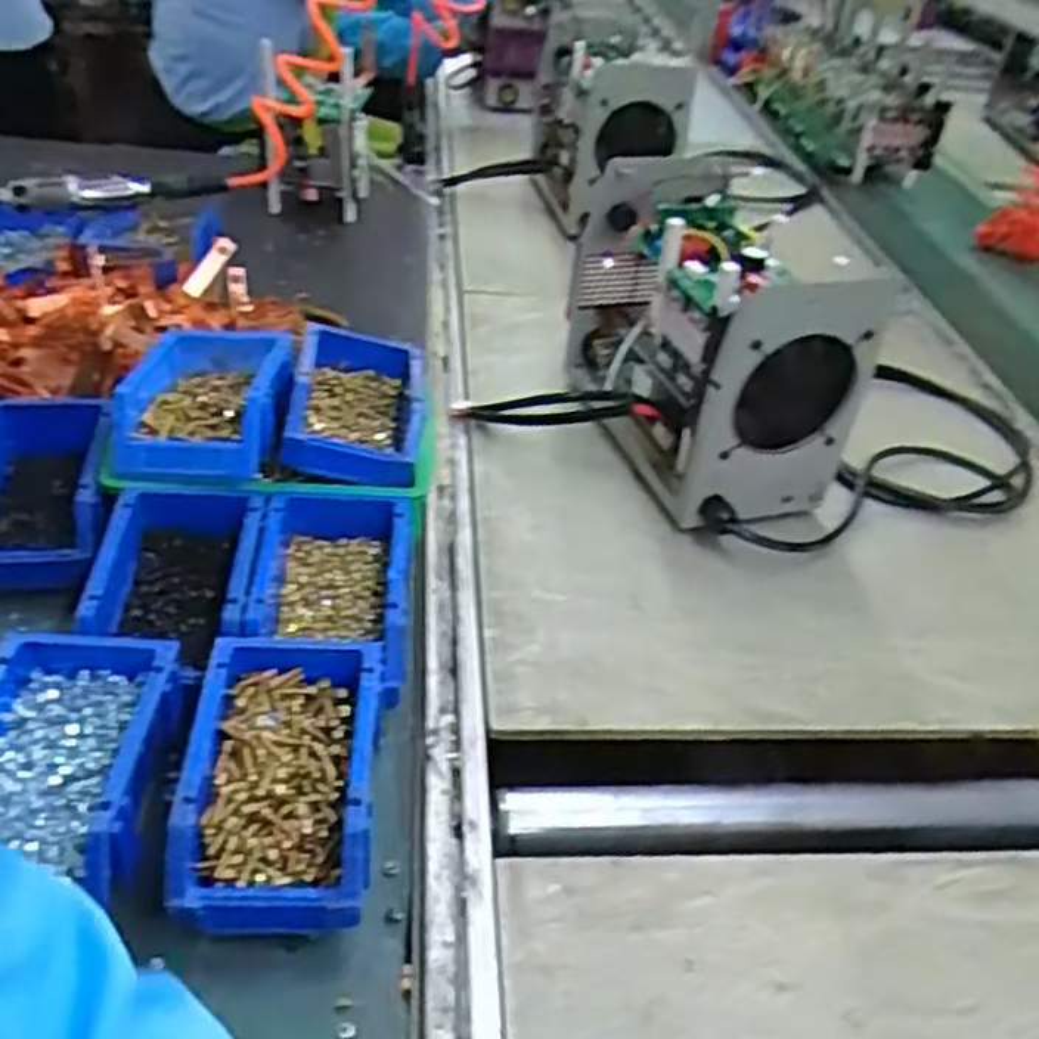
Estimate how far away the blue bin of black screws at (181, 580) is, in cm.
66.7
